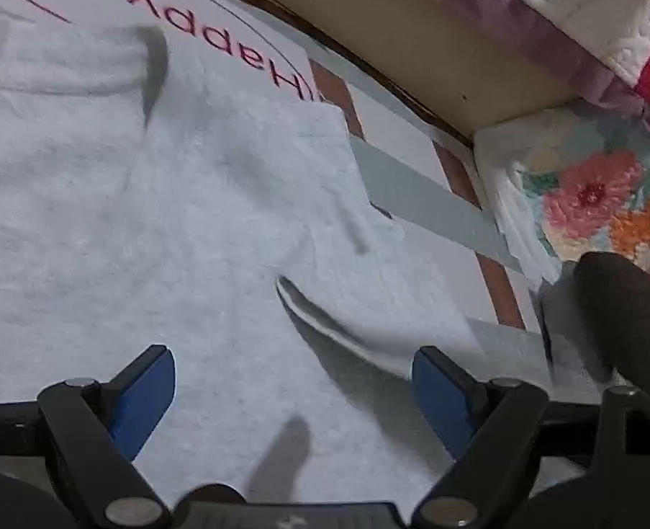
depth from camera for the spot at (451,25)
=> Approximately 422 millimeters.
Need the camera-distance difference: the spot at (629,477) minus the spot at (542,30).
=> Approximately -374 millimeters.
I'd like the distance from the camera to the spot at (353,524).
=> Approximately 62 millimeters.
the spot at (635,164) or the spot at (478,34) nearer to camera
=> The spot at (478,34).
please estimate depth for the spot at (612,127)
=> Approximately 577 millimeters.
